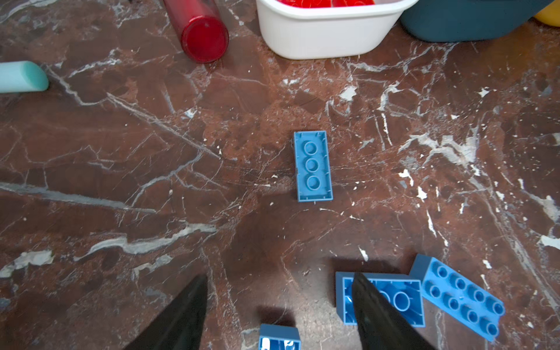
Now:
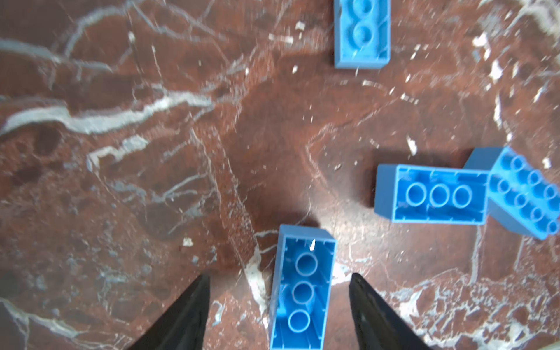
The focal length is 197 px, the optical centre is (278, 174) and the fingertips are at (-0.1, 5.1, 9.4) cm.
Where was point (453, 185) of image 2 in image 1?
[392, 292]
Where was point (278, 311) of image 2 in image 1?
out of view
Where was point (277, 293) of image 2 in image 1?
out of view
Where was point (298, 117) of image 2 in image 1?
[275, 236]
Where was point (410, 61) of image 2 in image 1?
[353, 192]
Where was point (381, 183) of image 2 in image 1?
[338, 288]
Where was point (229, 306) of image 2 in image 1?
out of view
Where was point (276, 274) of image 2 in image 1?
out of view
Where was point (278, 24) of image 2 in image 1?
[260, 177]
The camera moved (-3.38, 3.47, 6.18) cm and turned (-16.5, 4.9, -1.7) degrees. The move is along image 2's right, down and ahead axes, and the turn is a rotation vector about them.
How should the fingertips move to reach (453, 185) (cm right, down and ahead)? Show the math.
In image 1: (392, 292)
Lens distortion: small
Corrected for the turn = (392, 292) rotated by (16.5, -4.9, 1.7) degrees = (357, 224)
Shift in x = 357 - 453 = -96 px
Pixels from centre = 357 - 278 = 79 px
Depth = (focal length * move right - pixels from centre * move ahead) / shift = (197 * (-3.38) - 79 * 6.18) / (-96) = (-665.86 - 488.22) / (-96) = -1154.08 / (-96) = 12.0 cm
Right of the camera = (x - centre x) * depth / focal length = (453 - 278) * 12.0 / 197 = 10.7 cm
Down from the camera = (y - centre y) * depth / focal length = (185 - 174) * 12.0 / 197 = 0.7 cm
Offset = (right, down, depth) - fingertips = (10.7, 0.7, 12.0) - (-0.1, 5.1, 9.4) = (10.8, -4.4, 2.6) cm
Between the fingers? no
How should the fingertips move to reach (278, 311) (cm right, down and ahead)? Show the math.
In image 1: out of view, so can't triangulate
Depth: about 12.0 cm
Right of the camera: about 0.0 cm
Down from the camera: about 7.8 cm
Offset = (right, down, depth) - fingertips = (0.0, 7.8, 12.0) - (-0.1, 5.1, 9.4) = (0.1, 2.7, 2.6) cm
Between the fingers? no
